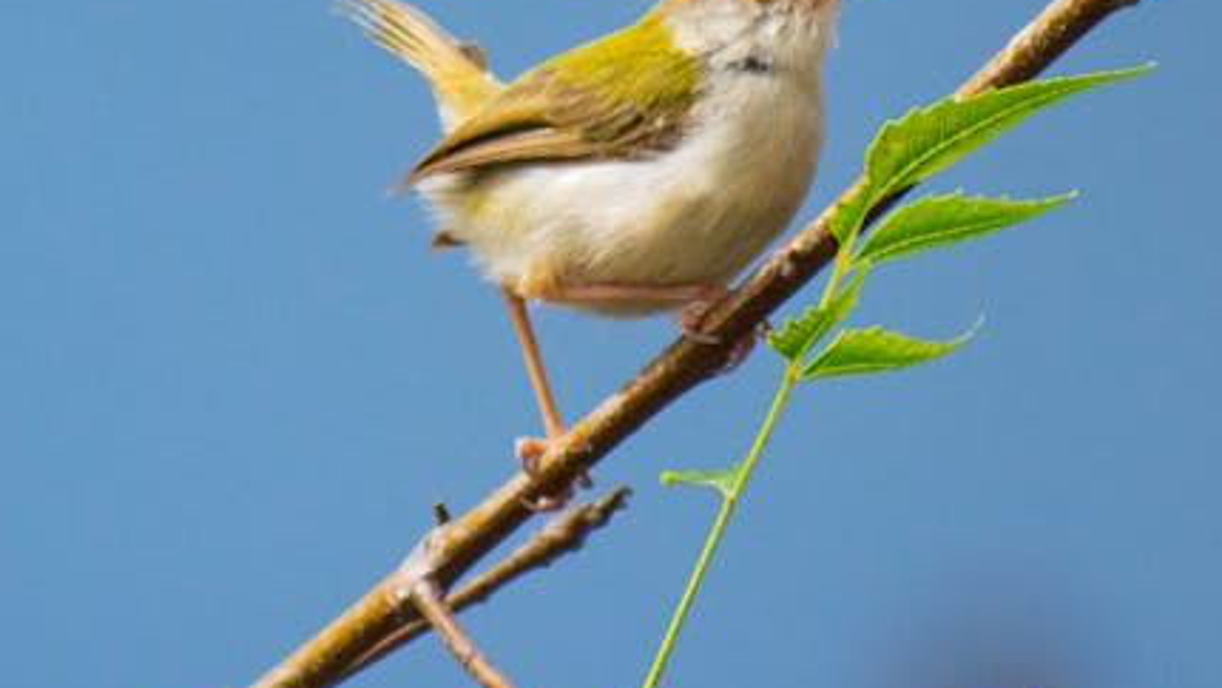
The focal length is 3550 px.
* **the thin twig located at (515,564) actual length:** 47 mm.
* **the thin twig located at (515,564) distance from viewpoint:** 489 mm.
